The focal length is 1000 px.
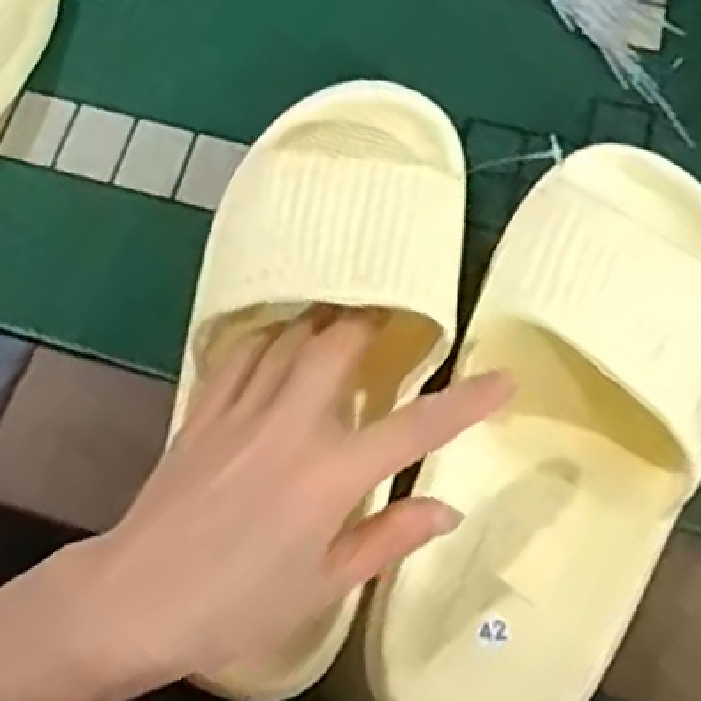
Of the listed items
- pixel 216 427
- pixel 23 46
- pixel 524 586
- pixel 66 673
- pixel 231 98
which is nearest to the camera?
pixel 66 673

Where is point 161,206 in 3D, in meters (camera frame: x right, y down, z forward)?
(-0.092, -0.070, 0.477)

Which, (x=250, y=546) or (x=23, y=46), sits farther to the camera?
(x=23, y=46)

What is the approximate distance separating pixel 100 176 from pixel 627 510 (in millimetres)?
279

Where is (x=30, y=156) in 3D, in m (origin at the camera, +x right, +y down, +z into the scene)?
(-0.156, -0.094, 0.471)

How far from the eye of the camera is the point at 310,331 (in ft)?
1.296

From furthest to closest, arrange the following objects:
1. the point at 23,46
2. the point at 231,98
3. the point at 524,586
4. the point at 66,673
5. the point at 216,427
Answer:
the point at 231,98 → the point at 23,46 → the point at 524,586 → the point at 216,427 → the point at 66,673

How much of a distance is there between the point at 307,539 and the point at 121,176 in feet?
0.740

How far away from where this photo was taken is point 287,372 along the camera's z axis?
0.380 m

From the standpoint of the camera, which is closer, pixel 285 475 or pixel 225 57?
pixel 285 475

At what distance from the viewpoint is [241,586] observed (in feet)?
1.069

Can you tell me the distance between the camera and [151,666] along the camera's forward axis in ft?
1.060

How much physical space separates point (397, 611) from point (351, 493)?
0.071 meters

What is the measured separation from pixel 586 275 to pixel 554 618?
0.432 ft

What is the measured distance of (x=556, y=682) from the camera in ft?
1.284

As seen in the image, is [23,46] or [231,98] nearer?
[23,46]

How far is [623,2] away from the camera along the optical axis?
0.519m

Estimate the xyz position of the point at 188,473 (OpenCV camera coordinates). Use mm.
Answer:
(-56, 42, 346)

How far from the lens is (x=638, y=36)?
20.45 inches

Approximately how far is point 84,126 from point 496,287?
0.218m

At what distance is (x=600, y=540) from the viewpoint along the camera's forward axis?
41.2 centimetres

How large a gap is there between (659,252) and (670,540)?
115 millimetres

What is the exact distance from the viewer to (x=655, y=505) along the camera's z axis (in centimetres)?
41.3
